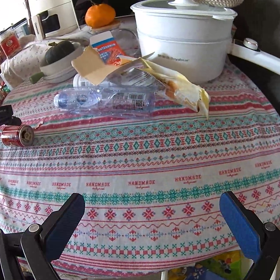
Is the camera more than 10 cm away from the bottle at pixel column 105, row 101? Yes
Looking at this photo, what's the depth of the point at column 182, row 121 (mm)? 275 mm
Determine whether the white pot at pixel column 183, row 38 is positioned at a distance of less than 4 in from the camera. No
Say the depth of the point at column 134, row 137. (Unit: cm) 27.0 cm
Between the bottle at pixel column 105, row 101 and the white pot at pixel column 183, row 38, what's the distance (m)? 0.182 m
